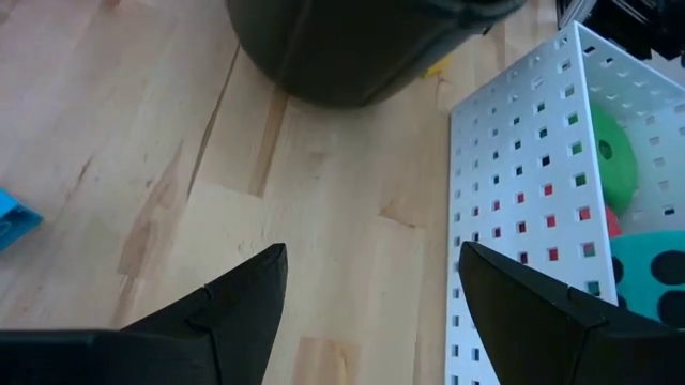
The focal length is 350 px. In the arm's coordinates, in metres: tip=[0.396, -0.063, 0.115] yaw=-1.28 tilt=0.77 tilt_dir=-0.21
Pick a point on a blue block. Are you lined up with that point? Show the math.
Blue block: at (19, 219)
Where the gripper would land if it went straight down: (277, 281)
Gap right in the picture ≈ -0.130 m
Gap up in the picture ≈ 0.023 m
Picture right, in the arm's axes = (cos(yaw), sin(yaw)) = (cos(-1.28), sin(-1.28)) = (0.287, -0.958)
Picture up, in the arm's axes = (-sin(yaw), cos(yaw)) = (0.958, 0.287)
Move = gap right * picture right + gap up * picture up = -0.130 * (0.287, -0.958) + 0.023 * (0.958, 0.287) = (-0.015, 0.131) m
New position = tip + move = (0.396, -0.063) + (-0.015, 0.131) = (0.381, 0.068) m
Length of the move = sqrt((-0.015)^2 + 0.131^2) = 0.132 m
Lined up (within 0.02 m)? 0.132 >= 0.02, so no
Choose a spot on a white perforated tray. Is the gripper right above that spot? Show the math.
White perforated tray: at (527, 203)
Where the gripper would land if it went straight down: (277, 281)
Gap right in the picture ≈ 0.140 m
Gap up in the picture ≈ 0.047 m
Picture right, in the arm's axes = (cos(yaw), sin(yaw)) = (cos(-1.28), sin(-1.28)) = (0.287, -0.958)
Picture up, in the arm's axes = (-sin(yaw), cos(yaw)) = (0.958, 0.287)
Move = gap right * picture right + gap up * picture up = 0.140 * (0.287, -0.958) + 0.047 * (0.958, 0.287) = (0.085, -0.121) m
New position = tip + move = (0.396, -0.063) + (0.085, -0.121) = (0.481, -0.184) m
Length of the move = sqrt(0.085^2 + (-0.121)^2) = 0.148 m
Lined up (within 0.02 m)? 0.148 >= 0.02, so no
